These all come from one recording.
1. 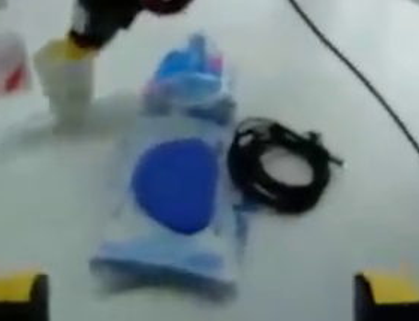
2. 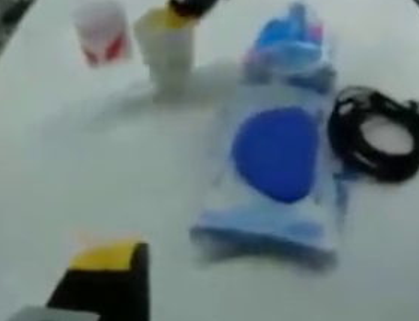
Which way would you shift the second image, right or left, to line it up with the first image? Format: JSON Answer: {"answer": "left"}
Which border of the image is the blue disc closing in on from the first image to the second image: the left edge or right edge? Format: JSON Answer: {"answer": "right edge"}
